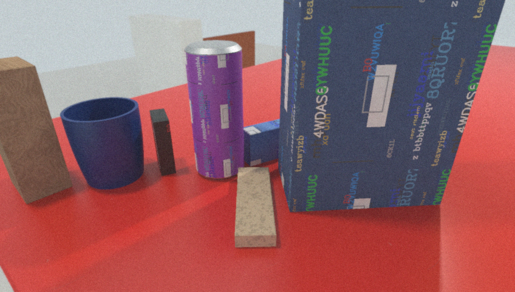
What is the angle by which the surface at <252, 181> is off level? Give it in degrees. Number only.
0
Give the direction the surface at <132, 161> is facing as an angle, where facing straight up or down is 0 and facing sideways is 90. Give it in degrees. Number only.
84
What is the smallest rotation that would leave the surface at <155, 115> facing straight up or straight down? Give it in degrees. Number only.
0
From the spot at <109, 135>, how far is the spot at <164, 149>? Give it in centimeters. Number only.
6
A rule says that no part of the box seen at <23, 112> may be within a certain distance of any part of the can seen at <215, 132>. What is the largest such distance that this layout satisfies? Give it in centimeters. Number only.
12
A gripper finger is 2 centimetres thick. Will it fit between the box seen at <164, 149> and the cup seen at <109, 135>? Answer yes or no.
no
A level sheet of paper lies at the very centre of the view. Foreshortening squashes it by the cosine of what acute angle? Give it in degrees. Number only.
63
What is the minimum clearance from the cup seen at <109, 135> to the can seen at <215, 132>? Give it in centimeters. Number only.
5
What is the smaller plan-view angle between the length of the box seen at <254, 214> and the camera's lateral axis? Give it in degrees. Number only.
88
